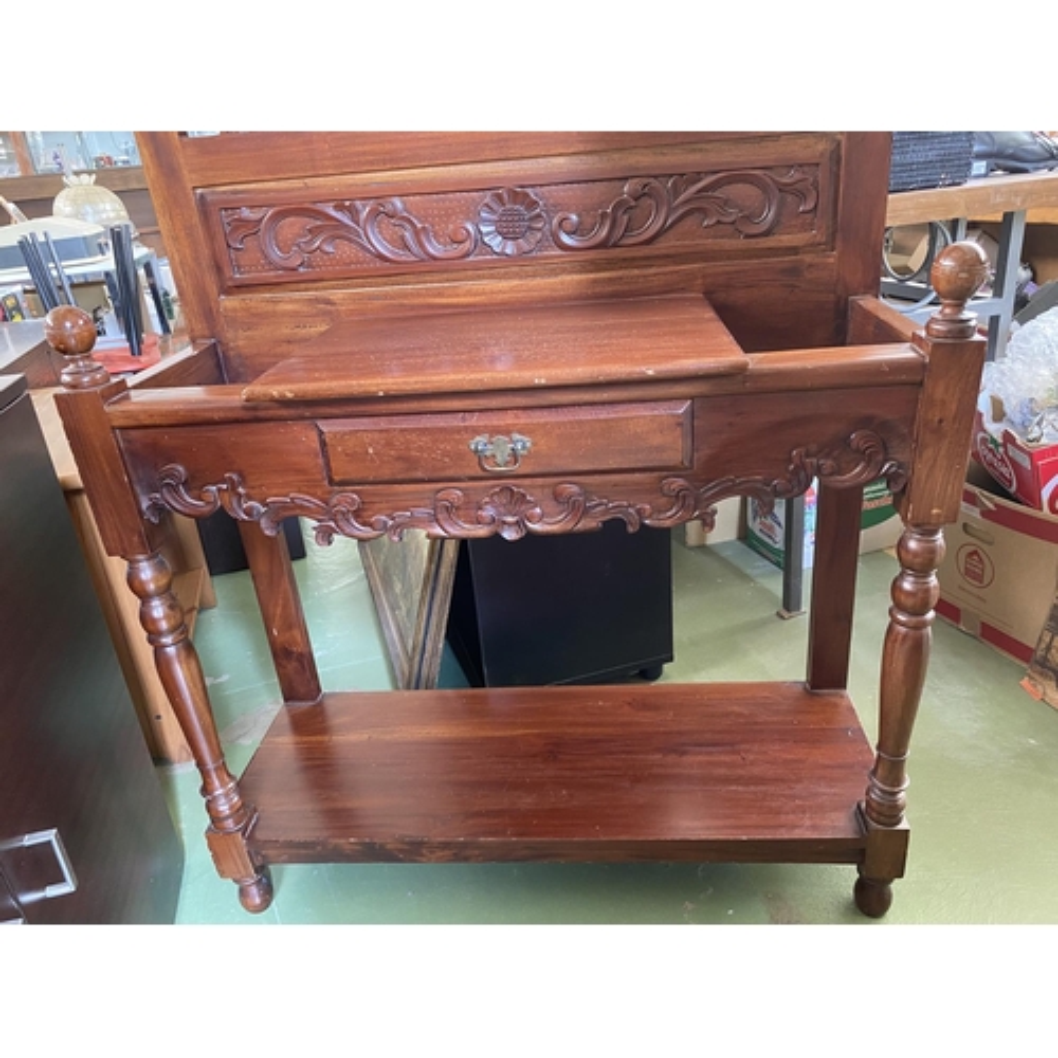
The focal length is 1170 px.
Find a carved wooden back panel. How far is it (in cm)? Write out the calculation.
Pixel: (515, 229)
Edge pixels: (166, 235), (883, 216)
Size in the image = √((883 - 166)² + (235 - 216)²) = 717 px
True size ≈ 91.7 cm
Depth = focal length × true size / size in the image = 1170 × 91.7 / 717 = 149.6 cm
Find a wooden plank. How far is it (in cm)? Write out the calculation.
Pixel: (563, 773)
Edge pixels: (242, 781), (868, 769)
Size in the image = √((868 - 242)² + (781 - 769)²) = 626 px
True size ≈ 86.8 cm
Depth = focal length × true size / size in the image = 1170 × 86.8 / 626 = 162.2 cm
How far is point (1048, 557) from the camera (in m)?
1.900
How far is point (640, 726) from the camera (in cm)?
169.5
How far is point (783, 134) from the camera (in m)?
1.427
